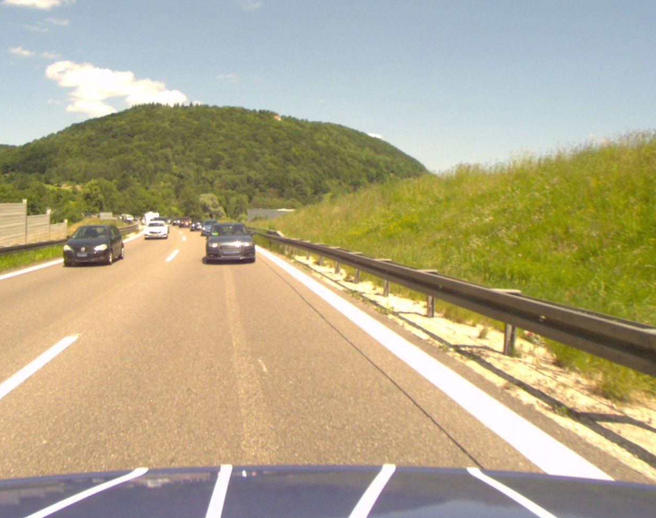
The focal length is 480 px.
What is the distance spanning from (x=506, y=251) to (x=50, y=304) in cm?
1009

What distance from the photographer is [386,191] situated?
1091 inches

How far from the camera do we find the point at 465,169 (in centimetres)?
2335

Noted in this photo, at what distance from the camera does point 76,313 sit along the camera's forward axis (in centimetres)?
816

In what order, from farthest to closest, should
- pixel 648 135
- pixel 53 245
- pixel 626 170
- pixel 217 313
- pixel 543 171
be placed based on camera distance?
pixel 53 245 → pixel 543 171 → pixel 648 135 → pixel 626 170 → pixel 217 313

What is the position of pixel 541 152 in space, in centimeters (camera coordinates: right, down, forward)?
(745, -399, 1950)

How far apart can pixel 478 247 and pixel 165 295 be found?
7.87m

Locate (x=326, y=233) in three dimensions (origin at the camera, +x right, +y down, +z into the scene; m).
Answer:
(-0.41, -1.38, 26.33)

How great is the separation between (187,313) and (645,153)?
11.5m

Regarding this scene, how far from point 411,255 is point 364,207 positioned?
13.7m

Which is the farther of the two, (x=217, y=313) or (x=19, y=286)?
(x=19, y=286)

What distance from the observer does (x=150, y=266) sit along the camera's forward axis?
54.0ft

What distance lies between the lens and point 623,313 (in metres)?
7.65

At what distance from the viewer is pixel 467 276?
1112cm

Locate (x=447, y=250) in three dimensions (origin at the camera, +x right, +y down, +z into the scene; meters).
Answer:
(3.10, -0.26, 14.52)

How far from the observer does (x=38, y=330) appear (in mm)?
6807

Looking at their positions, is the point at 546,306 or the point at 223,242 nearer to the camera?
the point at 546,306

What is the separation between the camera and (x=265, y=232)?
92.7ft

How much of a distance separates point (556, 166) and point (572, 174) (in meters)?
1.70

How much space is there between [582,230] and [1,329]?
11.3 m

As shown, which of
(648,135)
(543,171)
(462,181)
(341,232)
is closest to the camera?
(648,135)

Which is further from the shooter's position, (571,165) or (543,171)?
(543,171)

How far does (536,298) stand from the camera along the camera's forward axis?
8066mm
